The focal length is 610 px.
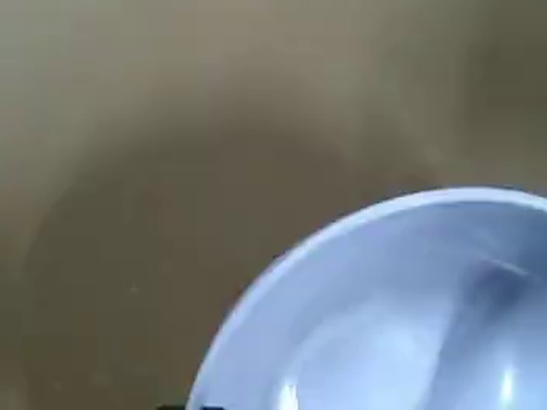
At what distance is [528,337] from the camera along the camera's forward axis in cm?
18.1

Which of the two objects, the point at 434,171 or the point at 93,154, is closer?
the point at 93,154

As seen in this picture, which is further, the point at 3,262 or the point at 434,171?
the point at 434,171

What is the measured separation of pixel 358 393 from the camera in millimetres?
187

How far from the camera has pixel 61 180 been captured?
174mm

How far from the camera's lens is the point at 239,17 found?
17.9 centimetres

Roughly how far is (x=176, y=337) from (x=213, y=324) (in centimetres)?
1.2

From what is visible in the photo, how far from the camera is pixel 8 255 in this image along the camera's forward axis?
0.173 metres

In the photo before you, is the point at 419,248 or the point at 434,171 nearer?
the point at 419,248

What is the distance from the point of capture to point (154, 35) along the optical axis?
175 millimetres

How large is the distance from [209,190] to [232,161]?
0.011 metres

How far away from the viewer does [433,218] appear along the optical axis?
0.520ft

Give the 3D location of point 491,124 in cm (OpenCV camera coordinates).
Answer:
(6.7, -2.5, 19.6)

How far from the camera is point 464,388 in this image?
0.618ft

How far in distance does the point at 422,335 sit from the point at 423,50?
0.086 metres

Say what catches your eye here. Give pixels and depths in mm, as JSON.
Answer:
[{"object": "bowl", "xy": [458, 392], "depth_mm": 189}]

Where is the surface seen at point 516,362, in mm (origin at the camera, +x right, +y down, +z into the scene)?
(72, 47, 184)

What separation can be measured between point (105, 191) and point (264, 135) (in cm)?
5.0
